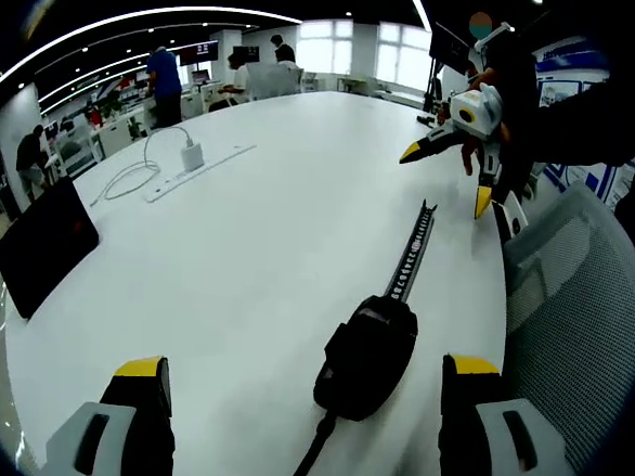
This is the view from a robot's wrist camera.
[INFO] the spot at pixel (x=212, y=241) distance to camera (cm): 27.7
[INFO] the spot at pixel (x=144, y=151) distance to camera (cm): 56.8
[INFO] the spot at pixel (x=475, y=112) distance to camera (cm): 23.7
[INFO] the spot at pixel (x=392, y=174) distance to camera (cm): 45.5
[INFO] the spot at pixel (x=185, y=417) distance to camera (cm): 12.2
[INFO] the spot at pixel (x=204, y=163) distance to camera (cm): 45.2
